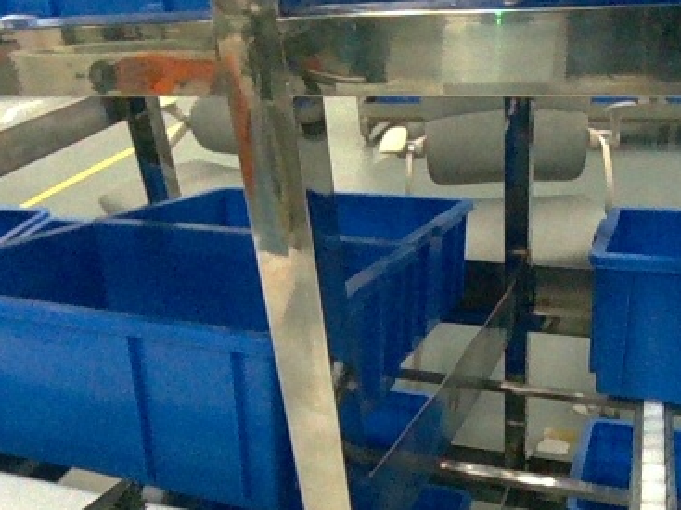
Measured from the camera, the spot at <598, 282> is 0.80 m away.
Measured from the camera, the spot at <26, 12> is 0.78 m away.
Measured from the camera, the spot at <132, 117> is 1.28 m away.
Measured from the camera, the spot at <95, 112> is 1.22 m away.
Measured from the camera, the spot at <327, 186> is 0.44 m away.
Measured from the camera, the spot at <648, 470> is 0.68 m away.
